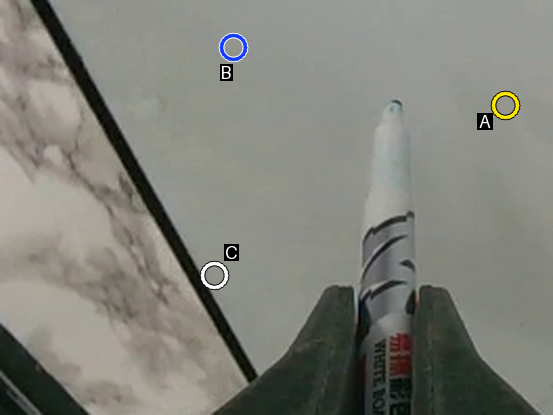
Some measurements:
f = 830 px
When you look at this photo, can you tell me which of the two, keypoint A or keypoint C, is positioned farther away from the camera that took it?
Keypoint C.
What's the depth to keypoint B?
0.245m.
